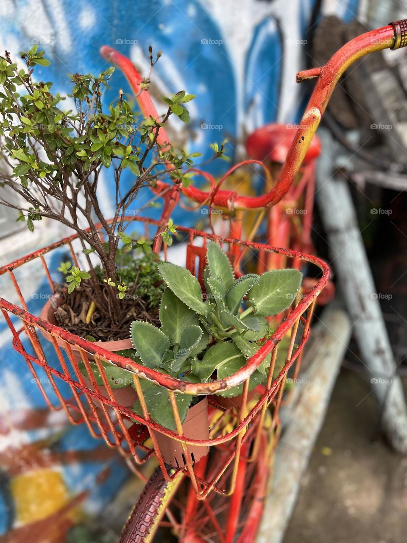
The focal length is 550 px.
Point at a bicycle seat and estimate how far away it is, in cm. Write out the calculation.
Location: (277, 143)
Endpoints: (246, 141), (320, 145)
Apparent span = sqrt((320 - 246)**2 + (145 - 141)**2) = 74 px
Actual span ~ 18.9 cm
Depth = focal length * actual span / apparent span = 550 * 18.9 / 74 = 140.5 cm
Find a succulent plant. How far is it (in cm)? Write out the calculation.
Location: (208, 328)
Endpoints: (133, 407), (293, 269)
Apparent span = sqrt((293 - 133)**2 + (407 - 269)**2) = 211 px
Actual span ~ 27.1 cm
Depth = focal length * actual span / apparent span = 550 * 27.1 / 211 = 70.6 cm
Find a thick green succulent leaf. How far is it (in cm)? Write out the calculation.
Location: (225, 366)
Endpoints: (204, 356), (259, 383)
Apparent span = sqrt((259 - 204)**2 + (383 - 356)**2) = 61 px
Actual span ~ 7.5 cm
Depth = focal length * actual span / apparent span = 550 * 7.5 / 61 = 67.6 cm
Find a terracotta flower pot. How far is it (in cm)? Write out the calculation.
Location: (110, 346)
Endpoints: (45, 304), (134, 401)
Apparent span = sqrt((134 - 45)**2 + (401 - 304)**2) = 132 px
Actual span ~ 16.7 cm
Depth = focal length * actual span / apparent span = 550 * 16.7 / 132 = 69.6 cm
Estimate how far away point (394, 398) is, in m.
1.770
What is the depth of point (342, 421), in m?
1.882
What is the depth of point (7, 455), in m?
1.038
